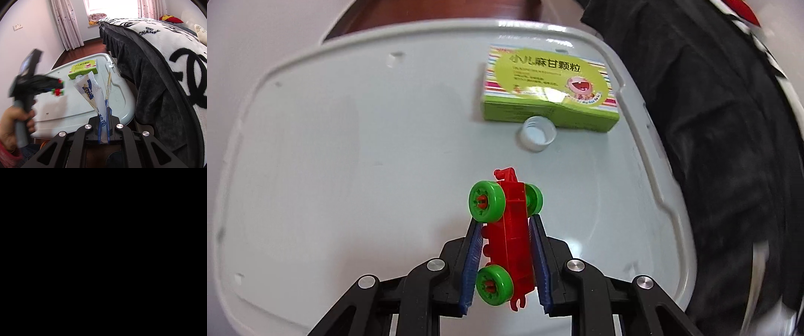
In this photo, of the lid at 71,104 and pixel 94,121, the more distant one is the lid at 71,104.
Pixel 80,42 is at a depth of 1658 mm.
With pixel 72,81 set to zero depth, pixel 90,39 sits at 1427 mm.
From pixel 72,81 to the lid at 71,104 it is 118 mm.
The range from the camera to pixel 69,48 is 1720 mm.
